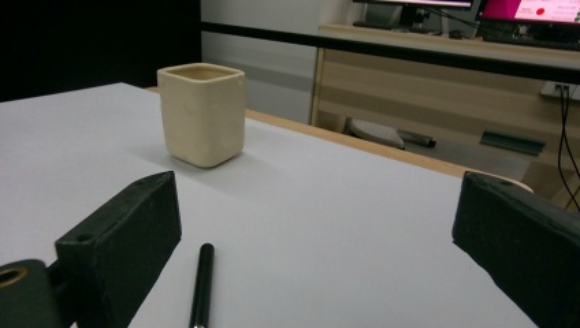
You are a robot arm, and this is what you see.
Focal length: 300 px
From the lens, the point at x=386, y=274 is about 234 millimeters away.
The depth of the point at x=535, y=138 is 1165 millimeters.
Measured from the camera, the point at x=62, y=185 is 306 millimeters away.
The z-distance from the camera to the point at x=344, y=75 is 1465 millimeters.
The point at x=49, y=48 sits 1053 millimeters from the camera.
